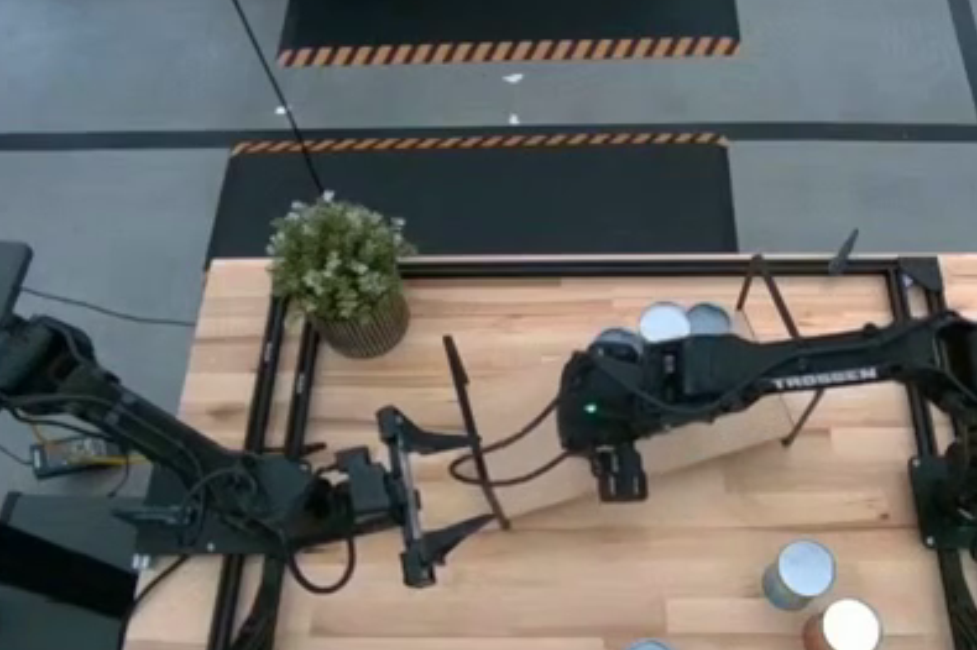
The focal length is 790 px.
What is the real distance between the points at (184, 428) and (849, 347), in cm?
63.1
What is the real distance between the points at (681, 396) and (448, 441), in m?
0.24
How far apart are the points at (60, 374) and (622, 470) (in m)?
0.56
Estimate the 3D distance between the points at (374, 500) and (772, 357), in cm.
38.5
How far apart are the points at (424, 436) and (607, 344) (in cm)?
23.1
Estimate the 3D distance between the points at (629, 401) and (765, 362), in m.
0.14
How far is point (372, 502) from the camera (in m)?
0.72
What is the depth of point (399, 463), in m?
0.80
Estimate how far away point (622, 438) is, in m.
0.86
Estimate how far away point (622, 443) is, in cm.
87.8
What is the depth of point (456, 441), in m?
0.80
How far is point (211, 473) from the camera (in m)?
0.77
